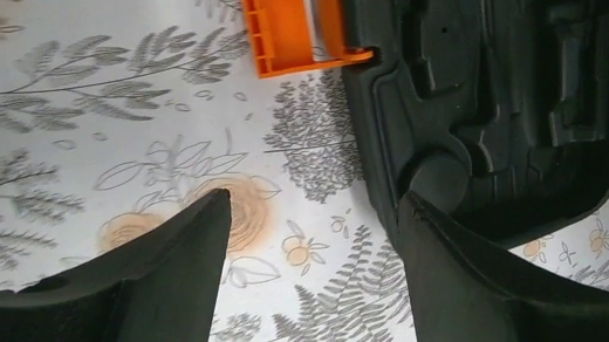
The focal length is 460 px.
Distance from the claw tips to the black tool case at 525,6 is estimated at 150 millimetres.
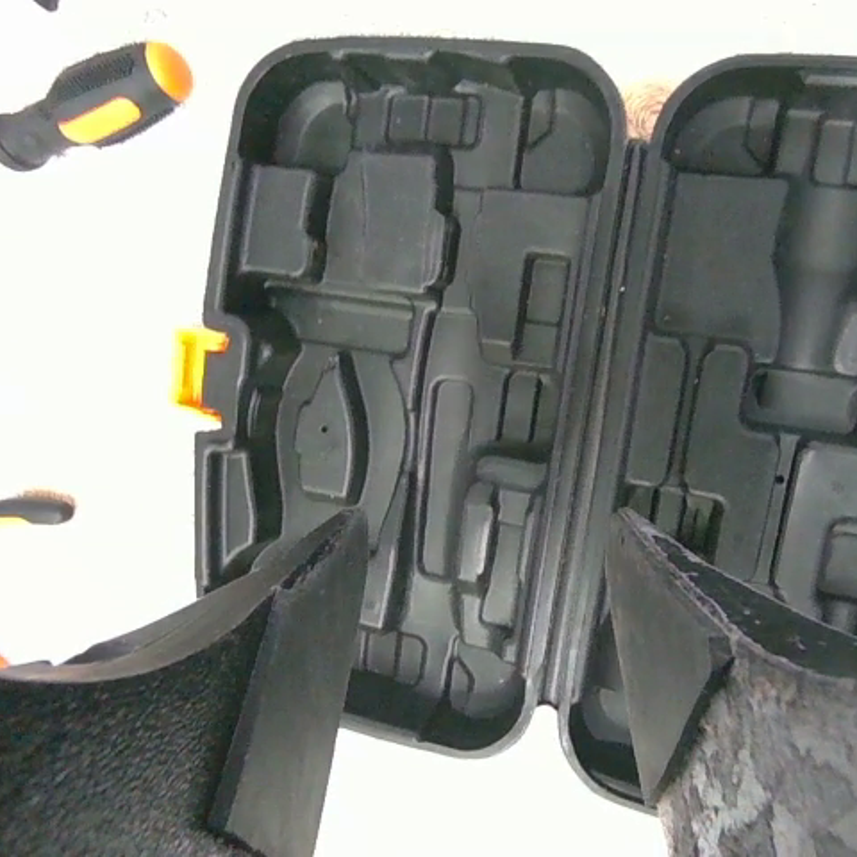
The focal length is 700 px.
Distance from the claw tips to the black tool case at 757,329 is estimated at 134 millimetres.
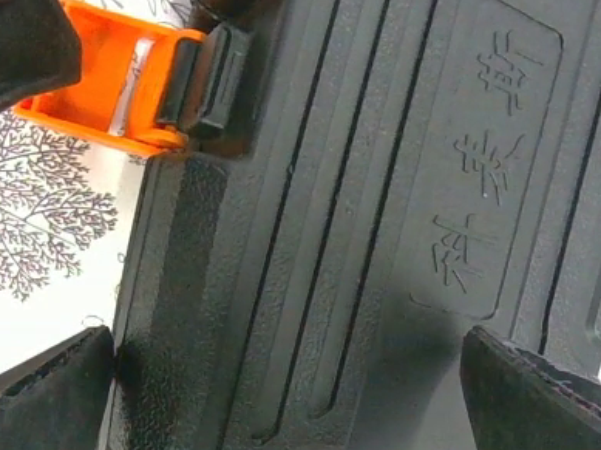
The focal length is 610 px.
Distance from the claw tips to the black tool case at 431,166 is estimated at 55 millimetres.
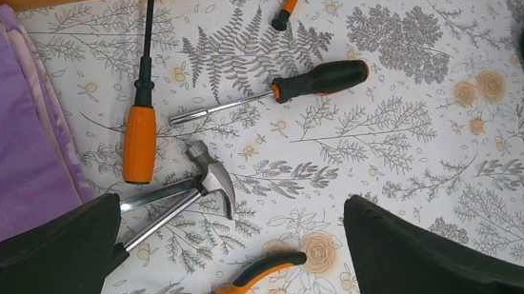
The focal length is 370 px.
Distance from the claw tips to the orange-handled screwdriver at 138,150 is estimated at 169 millimetres.
